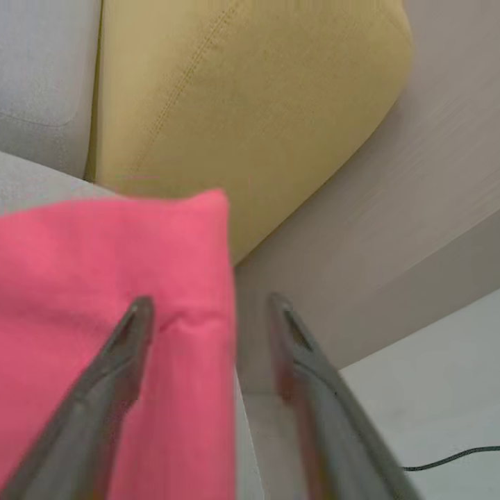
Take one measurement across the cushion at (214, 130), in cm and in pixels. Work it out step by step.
Actual span ~ 39.2 cm
Opposite edges: (94, 130), (372, 130)
Span in the image = 372 - 94 = 278 px
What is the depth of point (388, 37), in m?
0.40
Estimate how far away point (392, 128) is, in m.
0.48
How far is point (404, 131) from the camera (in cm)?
46.9
